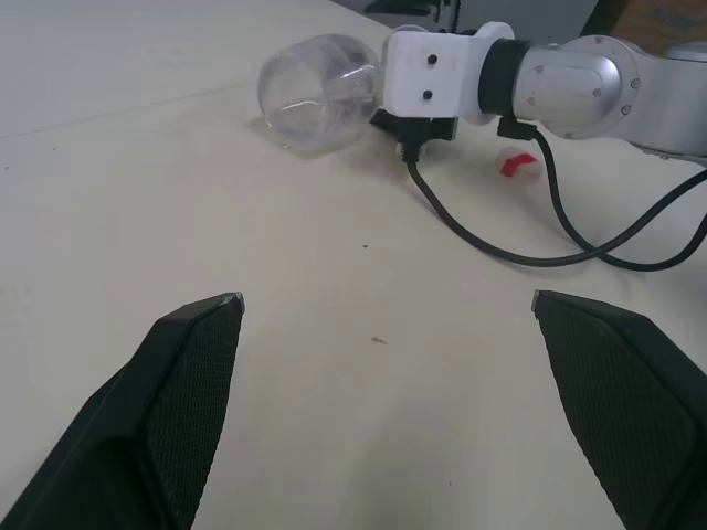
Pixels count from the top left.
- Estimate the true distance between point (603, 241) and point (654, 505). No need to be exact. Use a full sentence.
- In the real scene, point (603, 241) and point (654, 505) are separated by 0.28 metres, point to point.
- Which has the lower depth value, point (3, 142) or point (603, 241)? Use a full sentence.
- When point (3, 142) and point (603, 241) are compared by distance to the camera, the closer is point (3, 142).
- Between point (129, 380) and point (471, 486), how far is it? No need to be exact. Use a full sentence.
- Measured in 3D, the distance from point (471, 486) to point (129, 380) is 0.13 metres.
